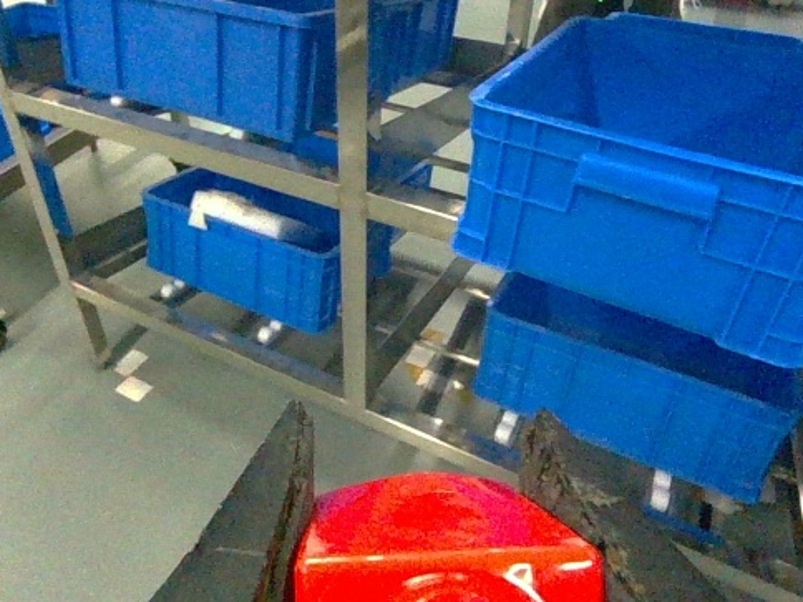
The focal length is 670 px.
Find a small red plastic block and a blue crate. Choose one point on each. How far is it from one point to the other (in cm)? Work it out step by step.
Small red plastic block: pixel (417, 538), depth: about 7.1 cm
Blue crate: pixel (644, 388), depth: about 91.9 cm
Gap in the image plane: about 45.4 cm
Depth gap = 91.9 - 7.1 = 84.8 cm
Distance = sqrt(gap in the image plane^2 + depth gap^2) = sqrt(45.4^2 + 84.8^2) = 96.2 cm
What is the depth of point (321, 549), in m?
0.072
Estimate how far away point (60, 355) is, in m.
1.495
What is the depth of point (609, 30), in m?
0.884
